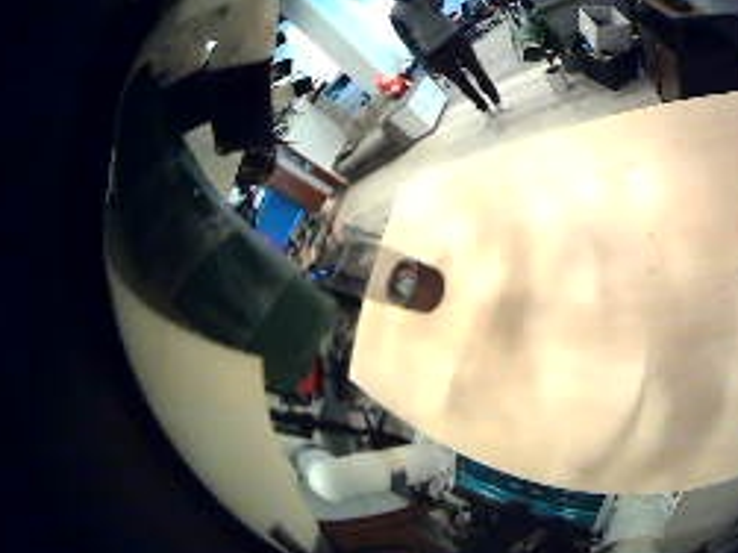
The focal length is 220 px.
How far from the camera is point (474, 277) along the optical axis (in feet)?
1.458

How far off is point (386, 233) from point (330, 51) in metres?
3.640

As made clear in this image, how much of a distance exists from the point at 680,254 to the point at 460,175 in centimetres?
60.5

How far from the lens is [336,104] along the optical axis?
376.7 cm

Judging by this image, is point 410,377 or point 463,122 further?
point 463,122

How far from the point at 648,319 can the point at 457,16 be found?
6011 mm

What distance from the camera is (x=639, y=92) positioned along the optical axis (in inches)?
11.39

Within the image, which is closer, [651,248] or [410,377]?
[651,248]

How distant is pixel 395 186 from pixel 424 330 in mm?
2454

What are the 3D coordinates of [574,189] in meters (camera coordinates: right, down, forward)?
(0.368, -0.152, 0.261)

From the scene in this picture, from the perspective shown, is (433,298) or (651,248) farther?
(433,298)

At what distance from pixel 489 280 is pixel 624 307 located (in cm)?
26.3

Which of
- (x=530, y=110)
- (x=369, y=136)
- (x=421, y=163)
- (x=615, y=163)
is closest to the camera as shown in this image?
(x=615, y=163)

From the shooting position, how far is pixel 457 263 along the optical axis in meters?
0.502

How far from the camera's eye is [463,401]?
0.407 metres

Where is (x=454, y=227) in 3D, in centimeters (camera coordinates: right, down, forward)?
(21.3, -12.2, 54.2)

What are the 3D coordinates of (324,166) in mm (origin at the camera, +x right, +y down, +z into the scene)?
(-983, -1951, 4187)

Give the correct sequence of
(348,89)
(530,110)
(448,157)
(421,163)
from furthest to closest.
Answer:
(348,89) > (421,163) > (448,157) > (530,110)

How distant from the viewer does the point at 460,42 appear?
1089 millimetres

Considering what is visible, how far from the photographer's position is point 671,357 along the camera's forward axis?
10.1 cm

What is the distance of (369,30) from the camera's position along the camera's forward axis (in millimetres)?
2300

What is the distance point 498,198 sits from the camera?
17.03 inches

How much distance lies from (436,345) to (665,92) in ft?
5.673
